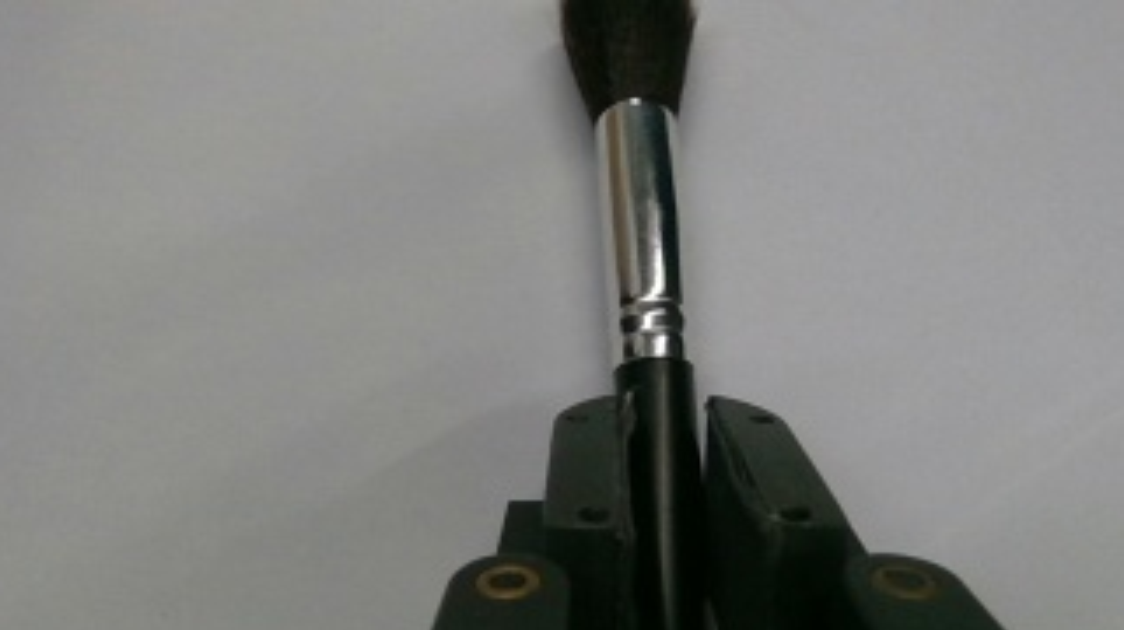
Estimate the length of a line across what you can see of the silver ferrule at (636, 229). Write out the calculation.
Physical size ≈ 1.0 cm
Opposite edges: (607, 231), (677, 228)
Size in the image = √((677 − 607)² + (231 − 228)²) = 70 px
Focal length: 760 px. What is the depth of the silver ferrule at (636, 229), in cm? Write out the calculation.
Distance from the camera = focal length × physical size ÷ size in the image = 760 × 1.0 ÷ 70 = 10.9 cm
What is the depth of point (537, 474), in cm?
11.3
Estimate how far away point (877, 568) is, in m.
0.07
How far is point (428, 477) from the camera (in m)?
0.11
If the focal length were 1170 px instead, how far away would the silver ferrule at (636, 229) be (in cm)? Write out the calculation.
Distance from the camera = focal length × physical size ÷ size in the image = 1170 × 1.0 ÷ 70 = 16.7 cm
